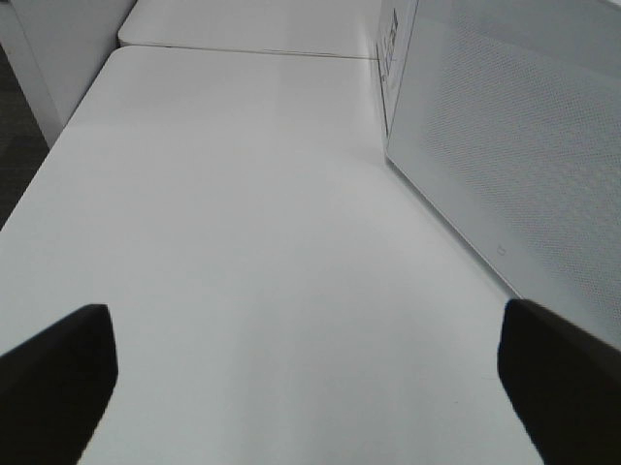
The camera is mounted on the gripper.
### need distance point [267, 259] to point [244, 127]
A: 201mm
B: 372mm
A

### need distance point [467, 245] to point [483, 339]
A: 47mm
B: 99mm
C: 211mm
B

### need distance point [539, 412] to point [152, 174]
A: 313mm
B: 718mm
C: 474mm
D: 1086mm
C

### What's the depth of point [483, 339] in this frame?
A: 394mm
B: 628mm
A

